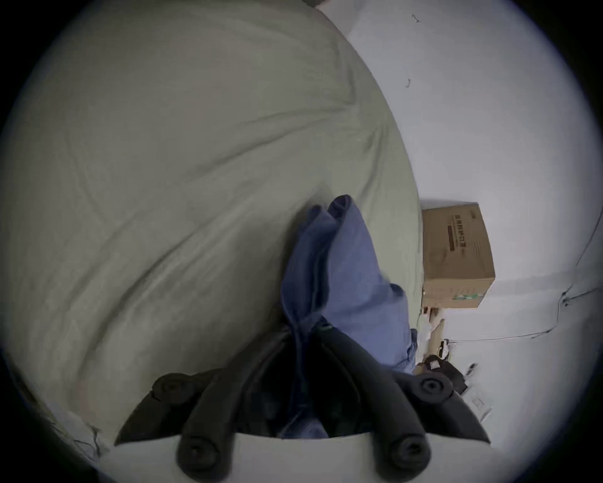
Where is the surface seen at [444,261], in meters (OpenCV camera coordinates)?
(0.886, 0.121, 0.879)

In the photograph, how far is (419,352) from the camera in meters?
0.760

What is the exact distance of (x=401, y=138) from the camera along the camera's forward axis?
80.4cm

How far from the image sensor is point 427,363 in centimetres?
26.6

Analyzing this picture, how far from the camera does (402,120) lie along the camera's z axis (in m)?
0.741

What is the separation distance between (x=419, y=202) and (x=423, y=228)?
0.672 feet

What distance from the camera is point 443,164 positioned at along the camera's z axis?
82.6cm

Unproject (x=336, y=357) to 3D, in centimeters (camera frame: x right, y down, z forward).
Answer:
(1.4, 4.7, 6.3)

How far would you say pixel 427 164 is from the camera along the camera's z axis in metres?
0.889

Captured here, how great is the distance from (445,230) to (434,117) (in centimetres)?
74.1

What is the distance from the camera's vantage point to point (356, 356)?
6.1cm

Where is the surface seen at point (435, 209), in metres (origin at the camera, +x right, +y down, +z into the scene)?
(1.032, -0.254, 1.120)

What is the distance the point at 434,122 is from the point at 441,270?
0.866m

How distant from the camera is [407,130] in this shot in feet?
2.560

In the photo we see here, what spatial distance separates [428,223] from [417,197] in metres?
0.324

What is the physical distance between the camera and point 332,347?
0.069m
